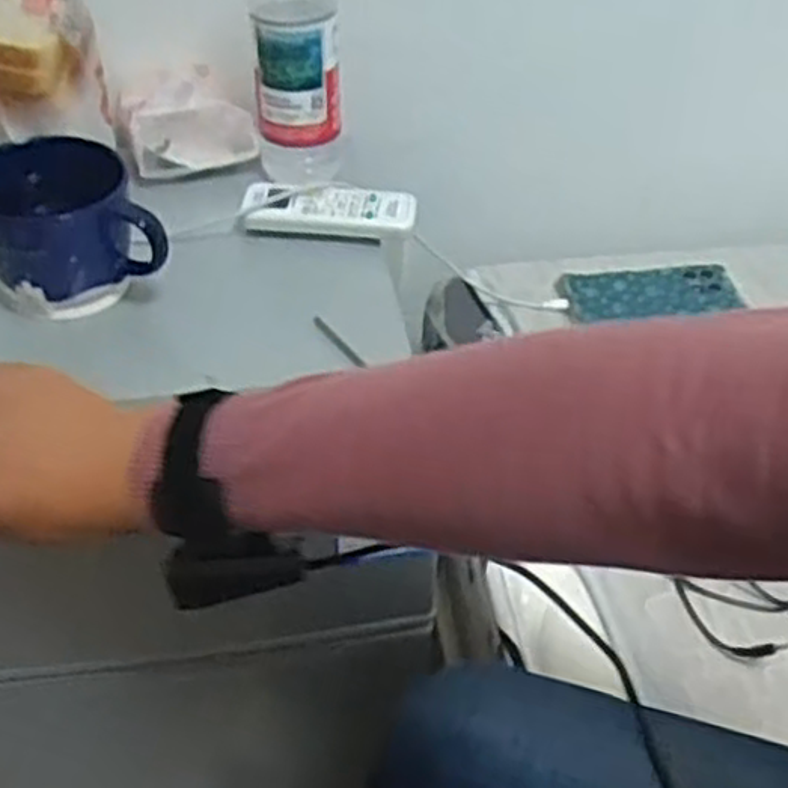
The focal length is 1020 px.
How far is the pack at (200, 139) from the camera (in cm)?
78.0
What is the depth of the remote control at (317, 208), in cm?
73.9
